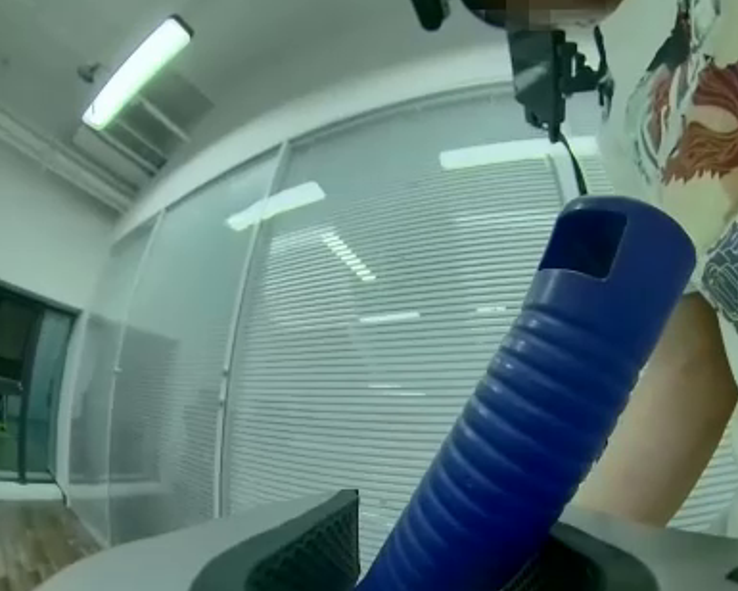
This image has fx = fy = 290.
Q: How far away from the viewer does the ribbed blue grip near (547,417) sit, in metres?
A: Maybe 0.044 metres.
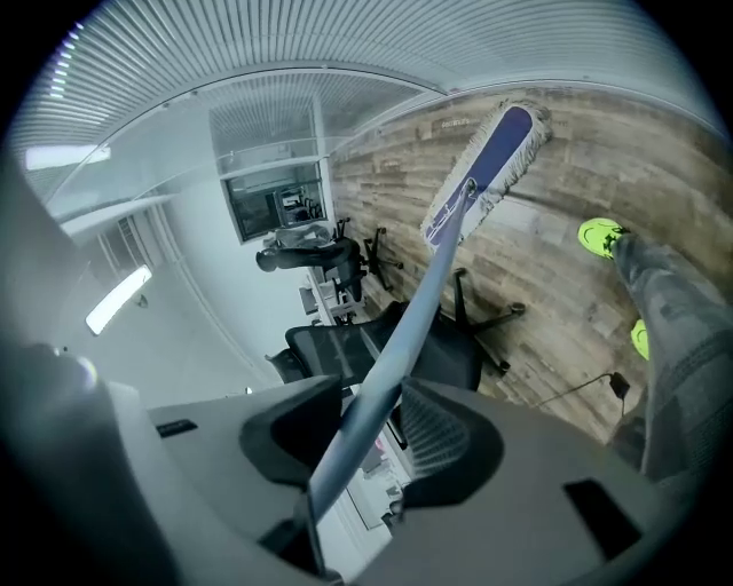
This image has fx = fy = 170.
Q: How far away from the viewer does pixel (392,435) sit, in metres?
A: Maybe 1.082 metres.
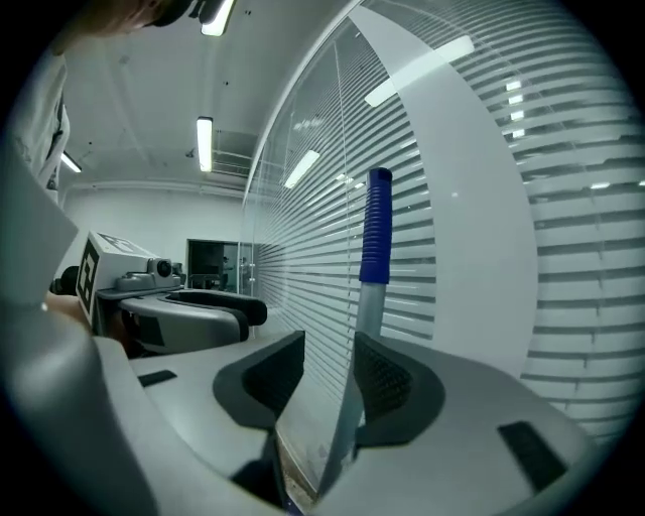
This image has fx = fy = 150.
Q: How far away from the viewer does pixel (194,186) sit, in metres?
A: Maybe 2.545 metres.
